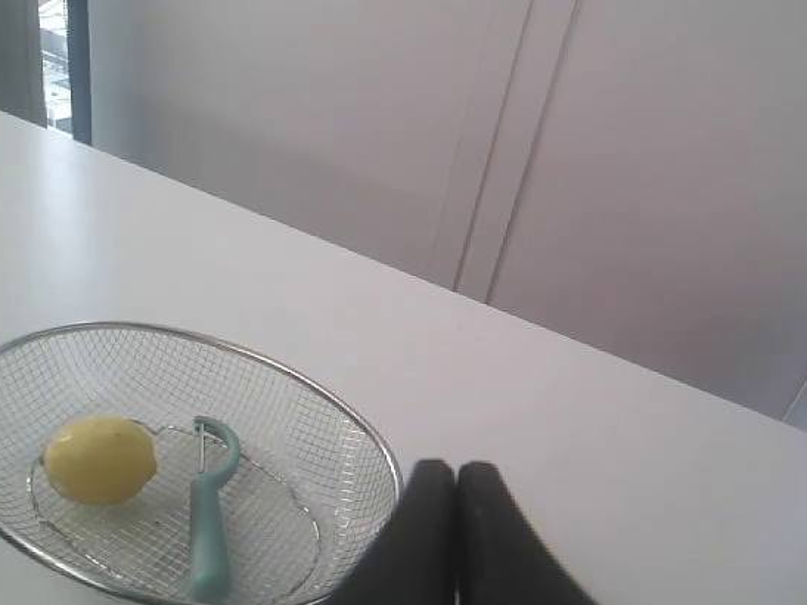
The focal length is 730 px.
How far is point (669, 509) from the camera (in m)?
0.622
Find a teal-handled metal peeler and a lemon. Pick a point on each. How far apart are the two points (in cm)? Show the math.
Teal-handled metal peeler: at (210, 571), depth ≈ 45.0 cm
Lemon: at (99, 458), depth ≈ 46.9 cm
Gap across the image ≈ 10.1 cm
Depth gap = 46.9 - 45.0 = 1.9 cm
Total distance = √(gap across the image² + depth gap²) = √(10.1² + 1.9²) = 10.3 cm
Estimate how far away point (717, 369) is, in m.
1.261
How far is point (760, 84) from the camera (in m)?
1.023
